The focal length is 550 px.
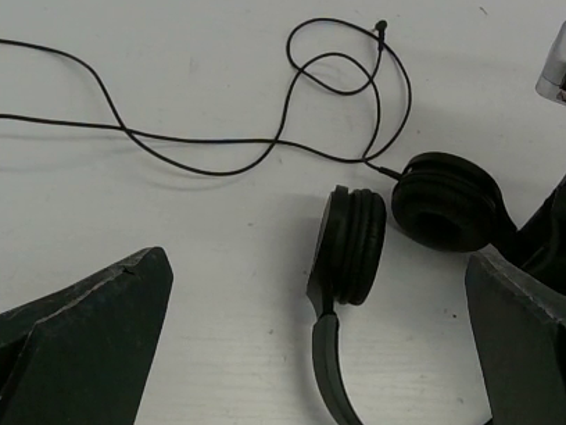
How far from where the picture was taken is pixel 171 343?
1.036 ft

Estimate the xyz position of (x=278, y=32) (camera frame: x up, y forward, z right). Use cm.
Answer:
(14.1, 42.7, -0.3)

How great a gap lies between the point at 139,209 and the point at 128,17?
0.511 ft

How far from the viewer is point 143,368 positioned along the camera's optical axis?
13.8cm

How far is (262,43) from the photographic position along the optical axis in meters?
0.419

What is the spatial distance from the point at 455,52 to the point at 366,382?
0.288 m

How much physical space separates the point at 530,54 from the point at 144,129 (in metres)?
0.340

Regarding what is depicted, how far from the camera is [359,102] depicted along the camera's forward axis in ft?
1.352

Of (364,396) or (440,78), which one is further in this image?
(440,78)

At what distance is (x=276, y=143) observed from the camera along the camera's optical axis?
383 millimetres

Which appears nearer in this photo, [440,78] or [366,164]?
[366,164]

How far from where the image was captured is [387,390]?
1.062 ft

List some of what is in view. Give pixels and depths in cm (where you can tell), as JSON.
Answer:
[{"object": "headphones", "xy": [348, 265], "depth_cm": 29.5}, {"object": "cord", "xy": [131, 131]}]

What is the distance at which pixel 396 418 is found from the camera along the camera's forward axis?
12.49 inches

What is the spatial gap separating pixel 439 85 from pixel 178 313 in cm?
27.1

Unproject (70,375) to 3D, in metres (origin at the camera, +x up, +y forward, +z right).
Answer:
(-0.029, 0.103, -0.038)

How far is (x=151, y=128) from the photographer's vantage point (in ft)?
1.222

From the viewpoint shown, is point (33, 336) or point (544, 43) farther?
point (544, 43)
